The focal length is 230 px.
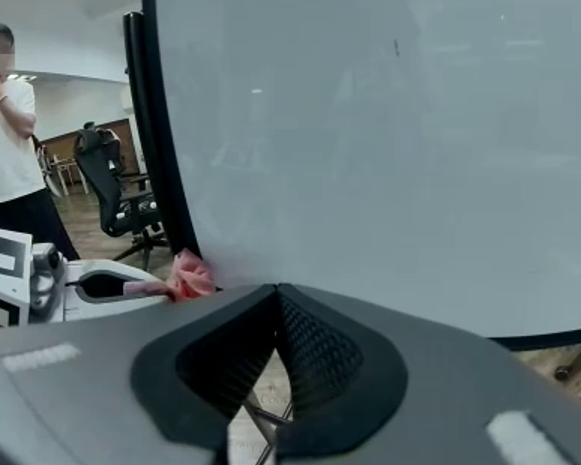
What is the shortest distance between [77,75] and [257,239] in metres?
4.57

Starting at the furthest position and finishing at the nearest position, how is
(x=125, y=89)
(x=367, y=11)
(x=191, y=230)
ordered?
(x=125, y=89) → (x=191, y=230) → (x=367, y=11)

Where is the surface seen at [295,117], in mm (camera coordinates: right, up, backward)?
(4, 79, -143)

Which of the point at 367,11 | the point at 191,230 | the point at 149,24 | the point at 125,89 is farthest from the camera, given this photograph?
the point at 125,89

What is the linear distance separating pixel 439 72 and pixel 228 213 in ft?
0.65

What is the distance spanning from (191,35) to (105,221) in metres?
1.78

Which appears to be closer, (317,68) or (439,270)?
(317,68)

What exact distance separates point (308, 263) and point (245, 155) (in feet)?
0.36

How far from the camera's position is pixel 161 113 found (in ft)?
0.58

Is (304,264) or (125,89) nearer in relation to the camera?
(304,264)

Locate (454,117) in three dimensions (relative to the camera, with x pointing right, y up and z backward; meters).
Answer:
(0.101, 0.063, -0.109)

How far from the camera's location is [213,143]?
176 mm

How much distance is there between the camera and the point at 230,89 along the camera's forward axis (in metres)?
0.15

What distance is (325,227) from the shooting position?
0.599 feet

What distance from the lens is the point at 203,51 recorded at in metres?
0.13

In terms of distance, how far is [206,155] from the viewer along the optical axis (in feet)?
0.61

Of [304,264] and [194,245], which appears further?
[194,245]

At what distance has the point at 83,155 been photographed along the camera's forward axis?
45.76 inches

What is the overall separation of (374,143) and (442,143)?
0.04 metres

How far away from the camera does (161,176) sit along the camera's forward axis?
0.695 ft

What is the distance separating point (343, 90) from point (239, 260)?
187 millimetres

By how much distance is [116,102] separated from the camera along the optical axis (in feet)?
11.63

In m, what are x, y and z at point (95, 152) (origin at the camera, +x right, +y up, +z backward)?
(-1.523, 0.541, -1.334)
